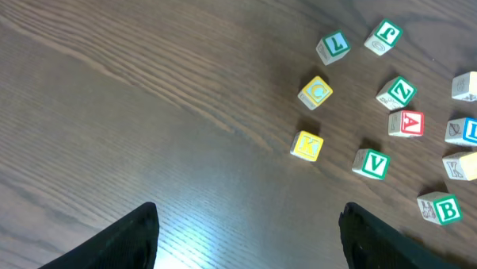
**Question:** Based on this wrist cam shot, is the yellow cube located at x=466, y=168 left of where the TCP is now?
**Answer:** no

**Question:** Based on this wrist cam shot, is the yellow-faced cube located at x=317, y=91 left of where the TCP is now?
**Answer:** no

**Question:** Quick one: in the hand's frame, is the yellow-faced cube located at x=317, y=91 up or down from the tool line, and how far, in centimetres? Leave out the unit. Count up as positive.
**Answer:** -3.3

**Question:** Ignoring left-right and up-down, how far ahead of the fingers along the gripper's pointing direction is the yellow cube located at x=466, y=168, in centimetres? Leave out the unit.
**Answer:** 19.3

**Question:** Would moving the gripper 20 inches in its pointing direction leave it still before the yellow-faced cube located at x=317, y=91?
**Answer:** no

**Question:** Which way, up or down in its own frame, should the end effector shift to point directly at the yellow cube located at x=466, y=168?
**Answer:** down

